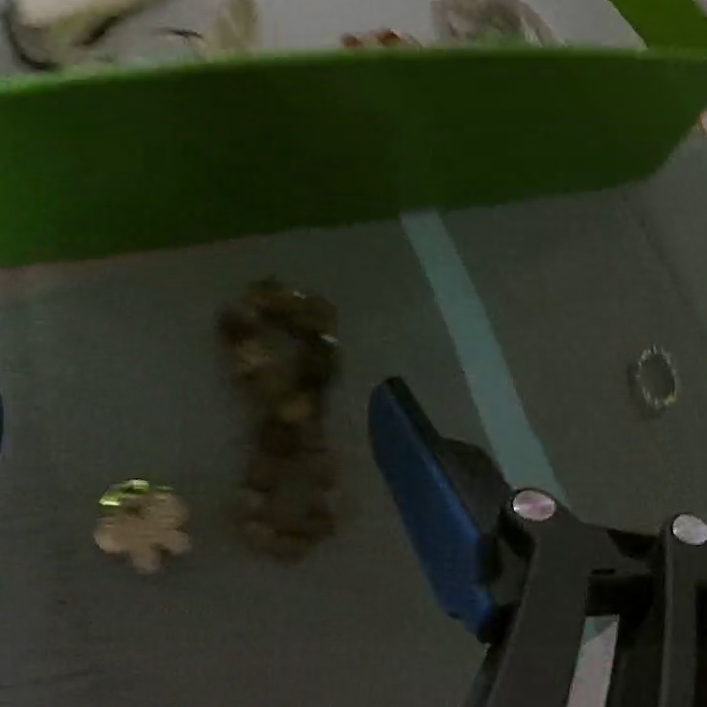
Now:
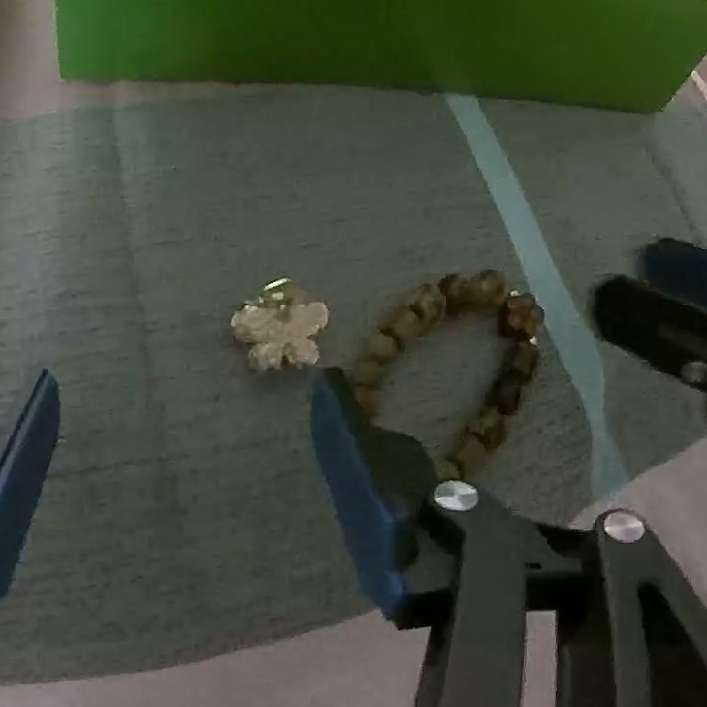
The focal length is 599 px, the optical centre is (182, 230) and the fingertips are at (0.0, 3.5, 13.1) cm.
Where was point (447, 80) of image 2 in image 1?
[407, 202]
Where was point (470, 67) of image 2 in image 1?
[435, 183]
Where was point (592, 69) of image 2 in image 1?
[575, 156]
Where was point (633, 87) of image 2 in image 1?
[624, 162]
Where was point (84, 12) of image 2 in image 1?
out of view
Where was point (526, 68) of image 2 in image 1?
[497, 171]
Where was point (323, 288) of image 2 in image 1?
[235, 477]
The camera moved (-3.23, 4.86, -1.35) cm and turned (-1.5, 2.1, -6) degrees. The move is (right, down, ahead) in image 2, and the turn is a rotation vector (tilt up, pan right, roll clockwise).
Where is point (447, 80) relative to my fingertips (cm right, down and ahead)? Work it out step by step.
Match in image 1: (407, 202)
Lens distortion: too large to triangulate
Depth ≈ 19.9 cm
Right of the camera ≈ 9.7 cm
Down from the camera ≈ -5.5 cm
Offset = (right, down, depth) − fingertips = (9.7, -5.5, 19.9) − (0.0, 3.5, 13.1) = (9.7, -9.0, 6.8) cm
Would the fingertips close on that exact spot? no
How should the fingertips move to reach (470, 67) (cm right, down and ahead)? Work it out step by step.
Match in image 1: (435, 183)
Lens distortion: too large to triangulate
Depth ≈ 19.3 cm
Right of the camera ≈ 10.4 cm
Down from the camera ≈ -5.9 cm
Offset = (right, down, depth) − fingertips = (10.4, -5.9, 19.3) − (0.0, 3.5, 13.1) = (10.4, -9.4, 6.2) cm
Would the fingertips close on that exact spot? no
